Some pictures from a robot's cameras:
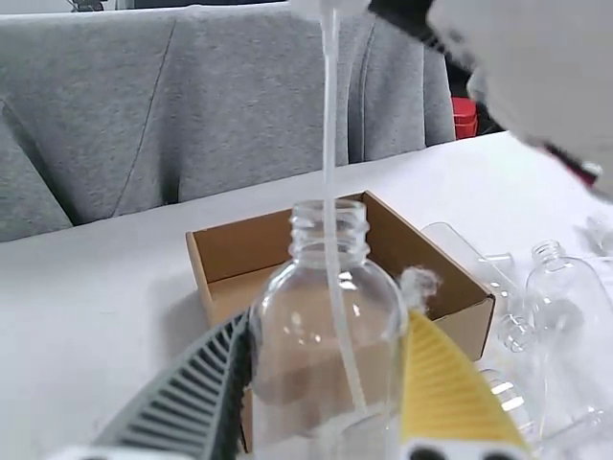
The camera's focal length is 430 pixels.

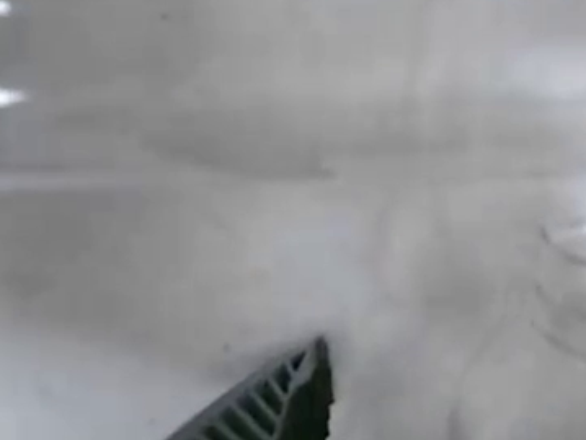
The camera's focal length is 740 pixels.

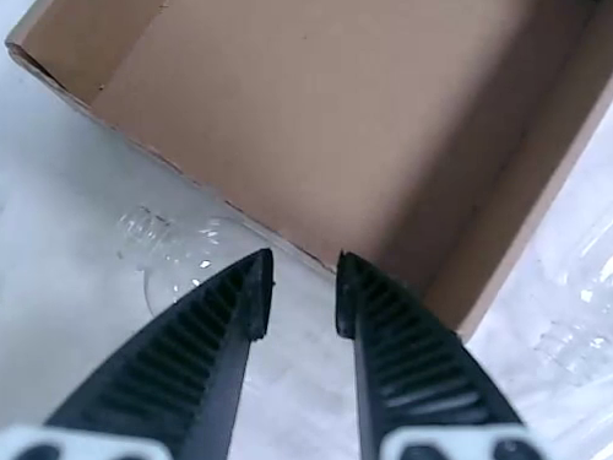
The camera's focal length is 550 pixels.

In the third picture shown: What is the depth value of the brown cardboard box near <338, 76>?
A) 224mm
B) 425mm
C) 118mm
A
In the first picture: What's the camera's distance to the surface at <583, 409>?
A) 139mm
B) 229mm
B
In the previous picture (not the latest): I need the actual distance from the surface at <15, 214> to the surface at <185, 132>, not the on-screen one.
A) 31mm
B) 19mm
A
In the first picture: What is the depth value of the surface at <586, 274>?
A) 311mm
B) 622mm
A
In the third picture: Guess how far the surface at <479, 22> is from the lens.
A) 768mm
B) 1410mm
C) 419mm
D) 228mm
D
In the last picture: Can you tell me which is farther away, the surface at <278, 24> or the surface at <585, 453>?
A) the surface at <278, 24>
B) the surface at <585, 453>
A
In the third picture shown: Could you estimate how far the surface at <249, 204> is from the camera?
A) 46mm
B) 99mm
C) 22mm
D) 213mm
D
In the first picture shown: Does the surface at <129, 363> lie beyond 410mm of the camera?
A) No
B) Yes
A
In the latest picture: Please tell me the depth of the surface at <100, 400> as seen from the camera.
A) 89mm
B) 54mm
A
